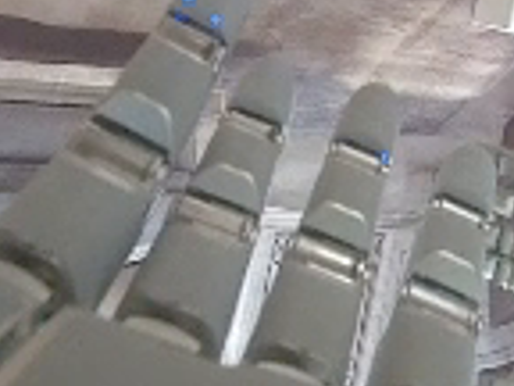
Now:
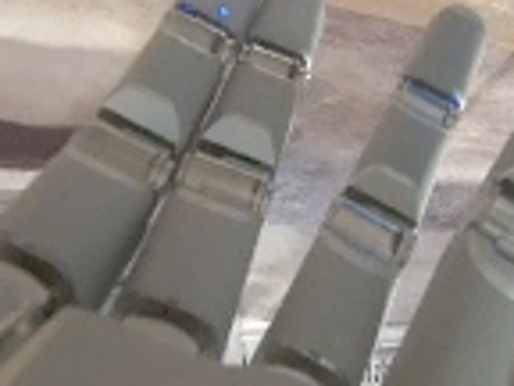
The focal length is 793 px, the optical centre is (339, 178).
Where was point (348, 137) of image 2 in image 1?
[321, 50]
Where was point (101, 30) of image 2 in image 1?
out of view
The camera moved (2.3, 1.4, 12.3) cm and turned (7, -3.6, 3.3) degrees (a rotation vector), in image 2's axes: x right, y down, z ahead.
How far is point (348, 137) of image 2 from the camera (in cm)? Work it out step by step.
Same point in image 1: (321, 50)
Lens distortion: small, but non-square pixels can throw off triangulation
Estimated depth ≈ 75.2 cm
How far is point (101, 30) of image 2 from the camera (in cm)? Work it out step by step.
Same point in image 1: out of view, so can't triangulate
Estimated depth ≈ 64.7 cm
